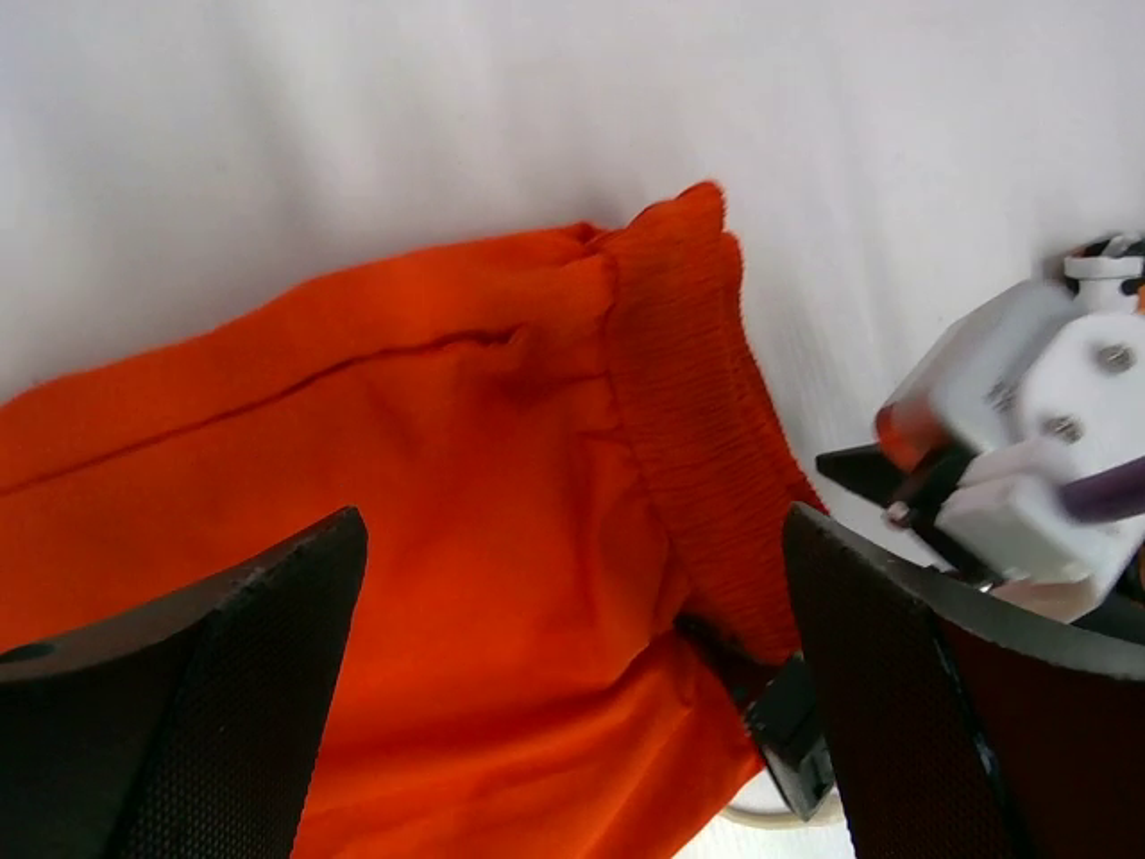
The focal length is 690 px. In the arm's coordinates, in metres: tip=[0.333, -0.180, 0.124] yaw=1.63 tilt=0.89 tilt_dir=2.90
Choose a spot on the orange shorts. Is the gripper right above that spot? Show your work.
Orange shorts: at (539, 412)
Spot straight below the gripper: (487, 480)
Offset right in the picture ≈ 0.018 m
Offset up in the picture ≈ 0.023 m
Picture right, in the arm's axes = (cos(yaw), sin(yaw)) = (cos(1.63), sin(1.63)) = (-0.059, 0.998)
Picture up, in the arm's axes = (-sin(yaw), cos(yaw)) = (-0.998, -0.059)
Move = offset right · picture right + offset up · picture up = 0.018 · (-0.059, 0.998) + 0.023 · (-0.998, -0.059) = (-0.024, 0.017) m
Goal = tip + move = (0.333, -0.180) + (-0.024, 0.017) = (0.309, -0.163) m
Length of the move = √((-0.024)² + 0.017²) = 0.029 m
Lined up (within 0.02 m)? 0.029 ≥ 0.02, so no
